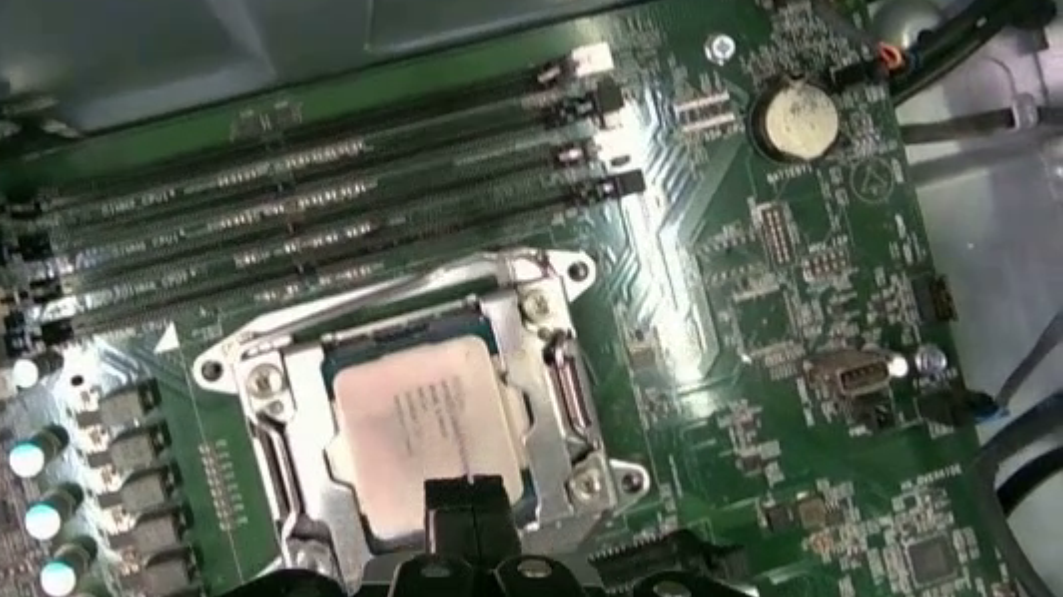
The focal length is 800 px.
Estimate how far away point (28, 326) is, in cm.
17.9
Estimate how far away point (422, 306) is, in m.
0.196
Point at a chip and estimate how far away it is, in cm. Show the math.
Location: (934, 562)
Edges: (909, 566), (956, 554)
Span in pixels = √((956 - 909)² + (566 - 554)²) = 49 px
True span ≈ 1.3 cm
Distance = focal length × true span / span in pixels = 800 × 1.3 / 49 = 21.2 cm
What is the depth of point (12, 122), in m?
0.171
